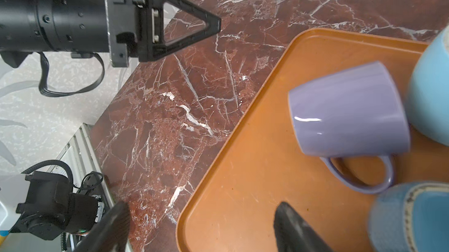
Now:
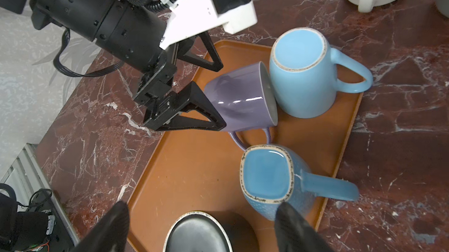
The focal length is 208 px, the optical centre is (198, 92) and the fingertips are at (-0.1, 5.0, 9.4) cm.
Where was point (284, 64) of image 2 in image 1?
out of view
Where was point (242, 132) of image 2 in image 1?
[341, 159]
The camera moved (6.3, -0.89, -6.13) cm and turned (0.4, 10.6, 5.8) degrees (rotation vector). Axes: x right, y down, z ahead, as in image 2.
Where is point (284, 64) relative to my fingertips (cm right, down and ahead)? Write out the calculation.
Same point in image 1: out of view, so can't triangulate
Estimated depth: about 23.7 cm
Right of the camera: about 9.8 cm
Down from the camera: about -3.0 cm
From the fingertips = (right, down, depth) - fingertips = (9.8, -3.0, 23.7) - (-0.1, 5.0, 9.4) = (9.9, -8.0, 14.3) cm
Between the fingers? no
